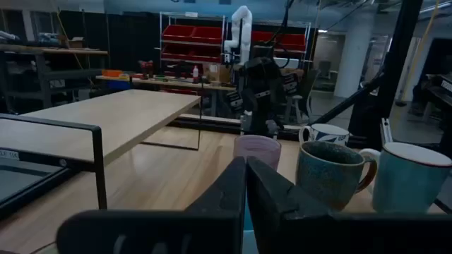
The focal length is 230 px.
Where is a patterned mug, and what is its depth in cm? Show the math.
Pixel: (318, 132)
Edge pixels: (299, 133), (349, 134)
Span in the image = sqrt((349 - 299)**2 + (134 - 133)**2) = 50 px
Physical span ~ 10.9 cm
Distance from the camera = focal length * physical span / span in the image = 230 * 10.9 / 50 = 50.1 cm
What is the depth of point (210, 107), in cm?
360.8
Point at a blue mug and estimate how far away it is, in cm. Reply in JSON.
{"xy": [413, 166], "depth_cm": 35.9}
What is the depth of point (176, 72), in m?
3.386
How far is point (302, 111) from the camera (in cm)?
314.7
